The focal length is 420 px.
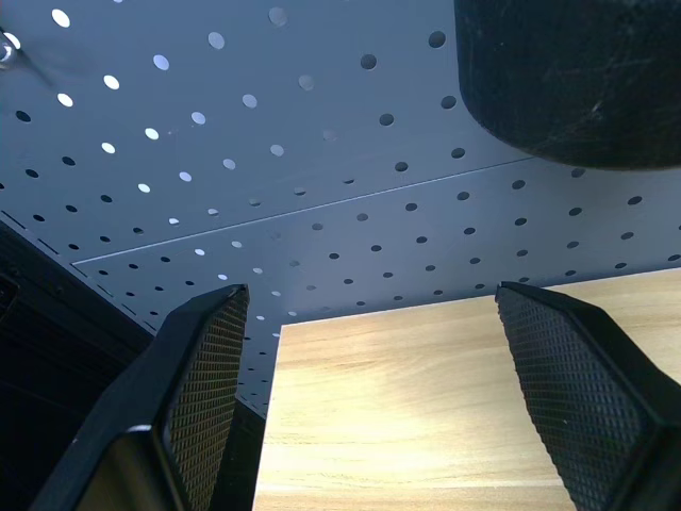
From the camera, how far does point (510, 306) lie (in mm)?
100

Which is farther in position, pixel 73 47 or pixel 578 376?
pixel 73 47

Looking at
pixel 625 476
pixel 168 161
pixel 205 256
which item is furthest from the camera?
pixel 205 256

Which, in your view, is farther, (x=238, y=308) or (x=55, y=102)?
(x=55, y=102)

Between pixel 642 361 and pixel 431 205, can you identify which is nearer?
pixel 642 361

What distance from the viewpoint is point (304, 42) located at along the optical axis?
142 mm

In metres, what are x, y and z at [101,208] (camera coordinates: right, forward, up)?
(-0.120, 0.209, 0.025)

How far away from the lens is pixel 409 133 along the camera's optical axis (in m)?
0.169

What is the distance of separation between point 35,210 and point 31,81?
0.264 feet

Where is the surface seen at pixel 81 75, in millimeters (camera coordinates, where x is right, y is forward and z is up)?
(-96, 153, 67)

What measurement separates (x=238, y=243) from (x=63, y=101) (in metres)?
0.099

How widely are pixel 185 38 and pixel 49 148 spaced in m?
0.088

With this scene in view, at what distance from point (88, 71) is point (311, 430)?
20.1 centimetres

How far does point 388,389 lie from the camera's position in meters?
0.234

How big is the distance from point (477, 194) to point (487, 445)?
11.9 centimetres

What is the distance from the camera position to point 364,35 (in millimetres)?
140

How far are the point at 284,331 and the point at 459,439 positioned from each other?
5.25 inches

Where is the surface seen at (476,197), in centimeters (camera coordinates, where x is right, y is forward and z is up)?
(6.2, 19.4, 2.8)

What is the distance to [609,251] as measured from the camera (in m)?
0.215

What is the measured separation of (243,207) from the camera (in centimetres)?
20.4

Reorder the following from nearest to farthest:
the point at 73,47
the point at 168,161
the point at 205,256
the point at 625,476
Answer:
the point at 625,476
the point at 73,47
the point at 168,161
the point at 205,256

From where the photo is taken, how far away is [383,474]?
8.21 inches

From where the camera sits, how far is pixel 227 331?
0.086 metres
